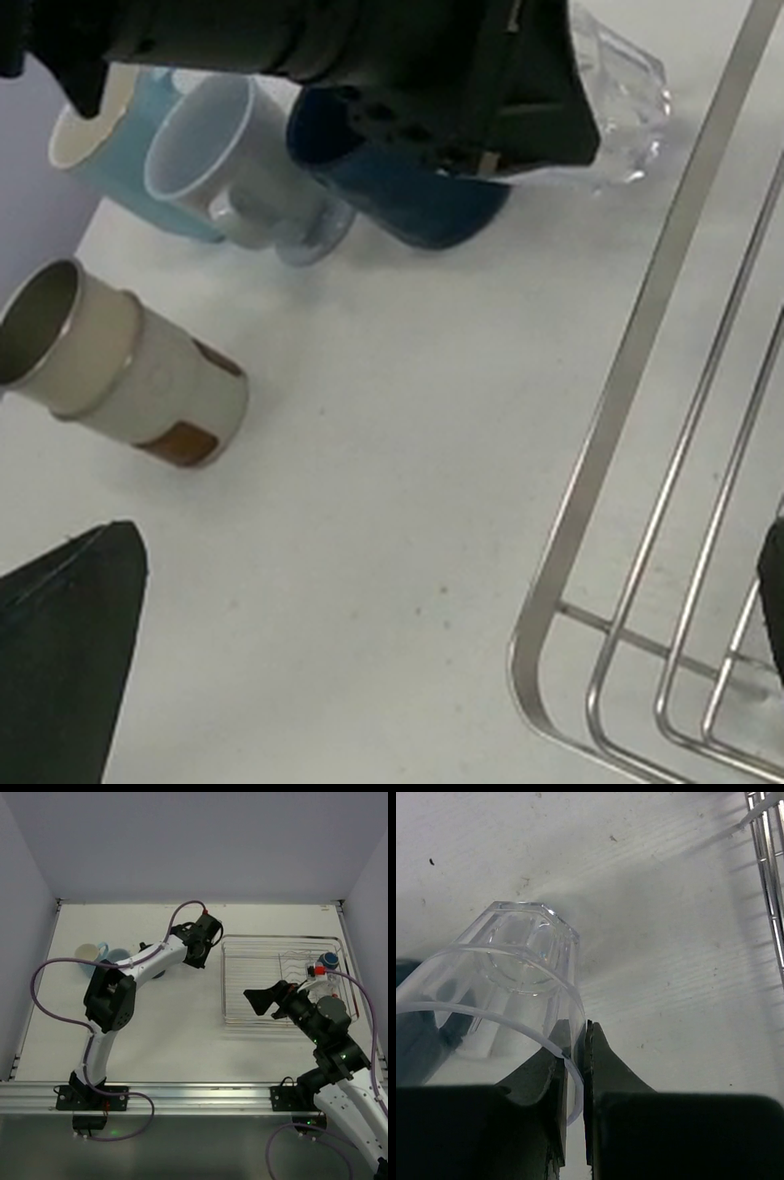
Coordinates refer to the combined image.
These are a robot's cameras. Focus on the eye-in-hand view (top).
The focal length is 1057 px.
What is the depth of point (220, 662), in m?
0.52
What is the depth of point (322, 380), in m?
0.56
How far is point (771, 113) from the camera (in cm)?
45.2
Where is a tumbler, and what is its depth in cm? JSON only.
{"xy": [619, 94], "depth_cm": 42.6}
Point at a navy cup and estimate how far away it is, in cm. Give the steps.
Location: (411, 199)
Opposite edges: (288, 126), (482, 228)
Apparent size = sqrt((482 - 288)^2 + (228 - 126)^2) = 219 px
Physical size ≈ 11.0 cm
Distance from the camera = focal length * physical size / apparent size = 1057 * 11.0 / 219 = 53.1 cm
